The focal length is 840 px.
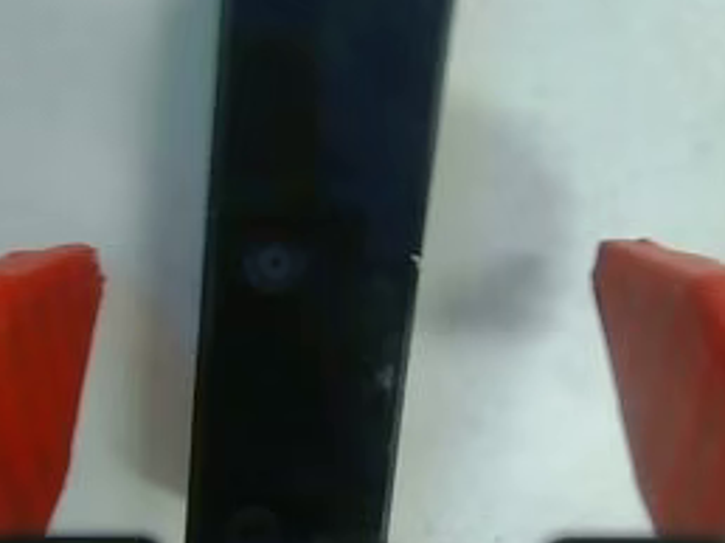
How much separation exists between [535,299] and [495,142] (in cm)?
2.3

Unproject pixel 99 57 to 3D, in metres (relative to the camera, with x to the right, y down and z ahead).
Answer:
(-0.033, -0.027, 0.108)

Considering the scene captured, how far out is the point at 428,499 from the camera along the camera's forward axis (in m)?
0.13

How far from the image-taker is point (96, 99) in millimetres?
109

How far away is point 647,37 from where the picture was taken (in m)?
0.12

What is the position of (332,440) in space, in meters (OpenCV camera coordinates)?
(-0.004, 0.023, 0.111)

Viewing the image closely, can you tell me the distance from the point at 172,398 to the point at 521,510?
0.184ft

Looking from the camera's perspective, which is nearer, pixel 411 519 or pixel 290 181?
pixel 290 181

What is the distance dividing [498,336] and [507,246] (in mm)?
13

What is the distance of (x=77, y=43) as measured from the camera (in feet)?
0.35

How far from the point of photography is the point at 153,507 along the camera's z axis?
0.12m

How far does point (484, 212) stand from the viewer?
119 mm

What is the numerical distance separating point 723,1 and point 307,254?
0.07 meters

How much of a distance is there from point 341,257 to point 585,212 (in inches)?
1.48

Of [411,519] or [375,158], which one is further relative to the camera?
[411,519]

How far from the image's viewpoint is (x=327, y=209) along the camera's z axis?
10.5 centimetres

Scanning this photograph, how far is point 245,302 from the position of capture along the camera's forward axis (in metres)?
0.11

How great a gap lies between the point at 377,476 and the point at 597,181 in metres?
0.05

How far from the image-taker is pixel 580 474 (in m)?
0.13

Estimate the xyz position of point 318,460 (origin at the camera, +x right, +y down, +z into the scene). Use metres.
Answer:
(-0.006, 0.025, 0.112)
